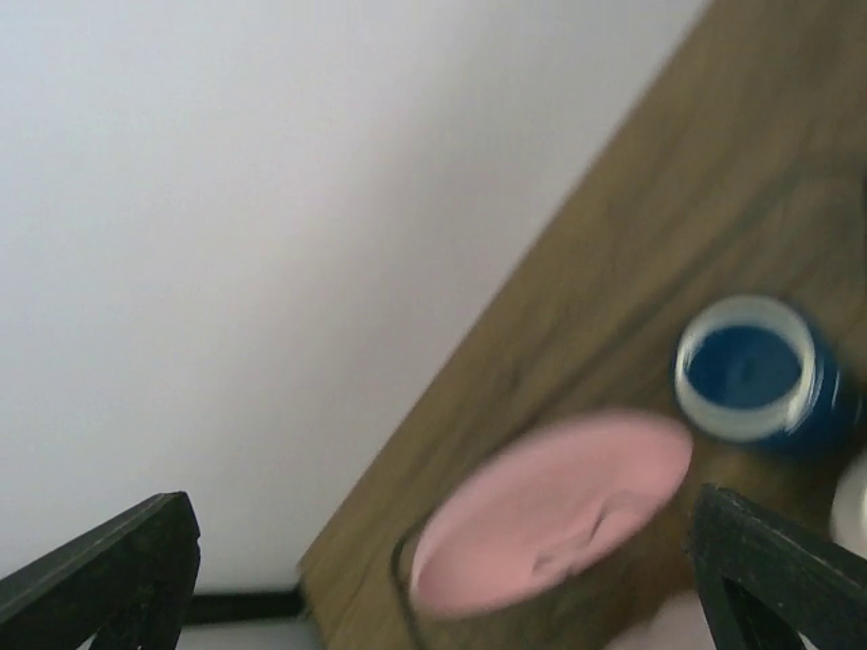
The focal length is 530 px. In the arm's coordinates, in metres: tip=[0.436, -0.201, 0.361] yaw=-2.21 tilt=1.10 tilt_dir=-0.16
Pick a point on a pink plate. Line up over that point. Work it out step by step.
Pink plate: pixel (556, 513)
Going straight down, the gripper lands at: (823, 573)
Offset right in the picture ≈ -0.133 m
Offset up in the picture ≈ 0.041 m
Picture right, in the arm's axes = (cos(yaw), sin(yaw)) = (cos(-2.21), sin(-2.21)) = (-0.597, -0.803)
Picture up, in the arm's axes = (-sin(yaw), cos(yaw)) = (0.803, -0.597)
Move = offset right × picture right + offset up × picture up = -0.133 × (-0.597, -0.803) + 0.041 × (0.803, -0.597) = (0.112, 0.082) m
Target = tip + move = (0.436, -0.201) + (0.112, 0.082) = (0.548, -0.119) m
Length of the move = √(0.112² + 0.082²) = 0.139 m
Lined up already (within 0.02 m)? 0.139 ≥ 0.02, so no
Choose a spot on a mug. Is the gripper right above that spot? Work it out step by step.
Mug: pixel (752, 373)
Going straight down, the gripper lands at: (823, 573)
Offset right in the picture ≈ 0.012 m, ignoring height (the point only appears left of the landing spot because of the viewpoint)
Offset up in the picture ≈ 0.098 m
Picture right, in the arm's axes = (cos(yaw), sin(yaw)) = (cos(-2.21), sin(-2.21)) = (-0.597, -0.803)
Picture up, in the arm's axes = (-sin(yaw), cos(yaw)) = (0.803, -0.597)
Move = offset right × picture right + offset up × picture up = 0.012 × (-0.597, -0.803) + 0.098 × (0.803, -0.597) = (0.072, -0.068) m
Target = tip + move = (0.436, -0.201) + (0.072, -0.068) = (0.508, -0.269) m
Length of the move = √(0.072² + (-0.068)²) = 0.099 m
Lined up (within 0.02 m)? 0.099 ≥ 0.02, so no
